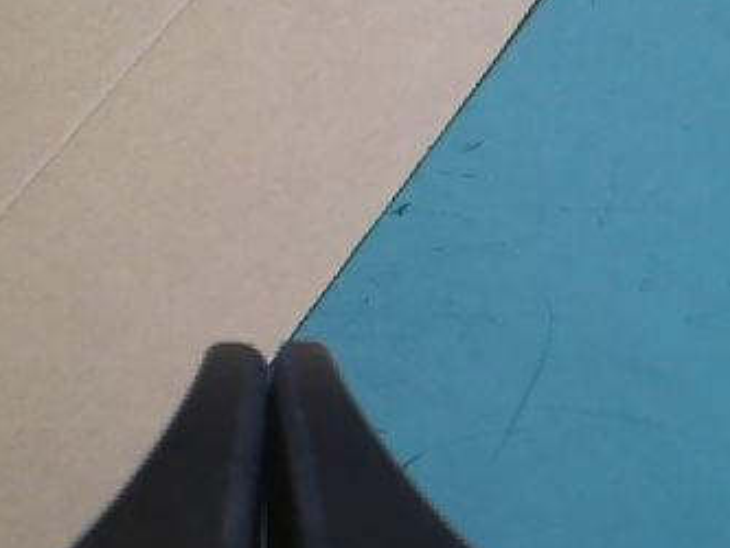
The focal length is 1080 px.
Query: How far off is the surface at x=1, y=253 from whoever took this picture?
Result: 12.8 in
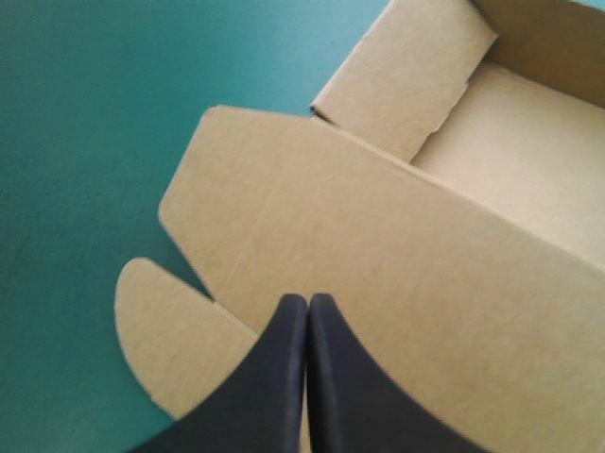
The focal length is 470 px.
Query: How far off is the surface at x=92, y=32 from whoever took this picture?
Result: 23.2 in
